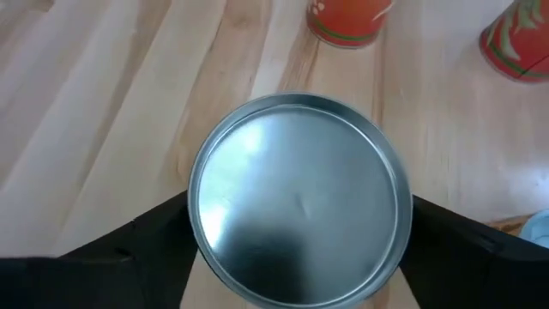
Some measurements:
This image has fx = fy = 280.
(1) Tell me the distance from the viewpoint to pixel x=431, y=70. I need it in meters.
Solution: The z-distance from the camera to pixel x=431, y=70 is 0.233 m.
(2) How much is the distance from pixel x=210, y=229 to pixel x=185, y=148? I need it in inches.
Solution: In the real scene, pixel x=210, y=229 and pixel x=185, y=148 are separated by 4.7 in, point to point.
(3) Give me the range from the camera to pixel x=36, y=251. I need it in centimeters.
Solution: Pixel x=36, y=251 lies at roughly 16.0 cm from the camera.
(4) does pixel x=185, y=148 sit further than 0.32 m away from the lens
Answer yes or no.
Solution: No.
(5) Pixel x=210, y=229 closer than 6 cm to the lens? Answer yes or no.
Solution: No.
